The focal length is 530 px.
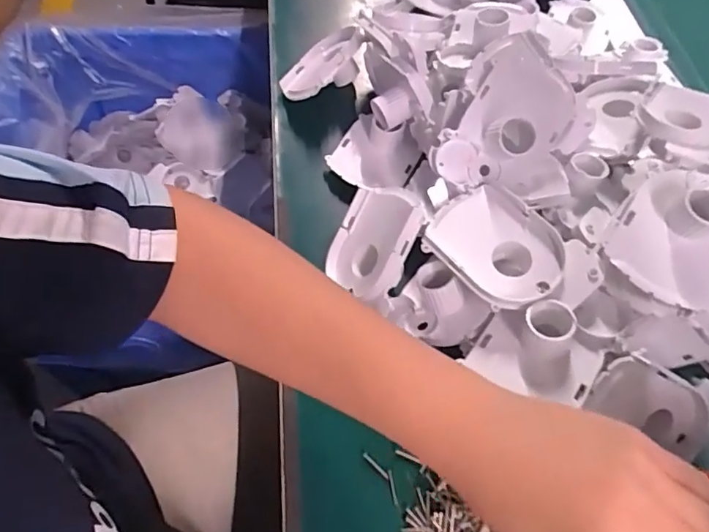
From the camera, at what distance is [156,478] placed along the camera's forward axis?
0.46m

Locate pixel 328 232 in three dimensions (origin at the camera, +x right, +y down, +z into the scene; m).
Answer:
(-0.020, -0.027, 0.413)

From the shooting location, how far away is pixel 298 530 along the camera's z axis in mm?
319

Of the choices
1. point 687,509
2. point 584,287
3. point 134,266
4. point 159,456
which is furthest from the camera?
point 159,456

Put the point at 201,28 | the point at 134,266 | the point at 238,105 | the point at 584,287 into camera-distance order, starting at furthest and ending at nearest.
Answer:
the point at 238,105 → the point at 201,28 → the point at 584,287 → the point at 134,266

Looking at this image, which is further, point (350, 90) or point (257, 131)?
point (257, 131)

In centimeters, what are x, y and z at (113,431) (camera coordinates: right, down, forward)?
(-20.8, 14.0, 47.3)

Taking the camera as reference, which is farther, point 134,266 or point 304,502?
point 304,502

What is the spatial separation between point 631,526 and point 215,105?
30.55 inches

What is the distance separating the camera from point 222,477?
1.530ft

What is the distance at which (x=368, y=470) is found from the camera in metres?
0.33

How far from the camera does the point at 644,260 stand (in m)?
0.31

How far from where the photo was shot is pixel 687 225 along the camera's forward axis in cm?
30.8

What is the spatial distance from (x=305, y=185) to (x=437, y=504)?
0.25 meters

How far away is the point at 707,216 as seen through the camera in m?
0.30

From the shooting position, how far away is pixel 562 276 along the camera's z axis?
31.6 cm

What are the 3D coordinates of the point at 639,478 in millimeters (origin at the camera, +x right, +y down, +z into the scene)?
(107, 79, 209)

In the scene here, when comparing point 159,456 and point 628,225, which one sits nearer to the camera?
point 628,225

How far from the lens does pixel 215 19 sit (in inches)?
28.79

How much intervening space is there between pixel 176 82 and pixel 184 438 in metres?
0.55

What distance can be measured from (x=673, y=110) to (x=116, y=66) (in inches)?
28.64

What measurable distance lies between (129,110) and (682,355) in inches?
30.01

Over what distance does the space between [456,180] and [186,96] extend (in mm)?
592
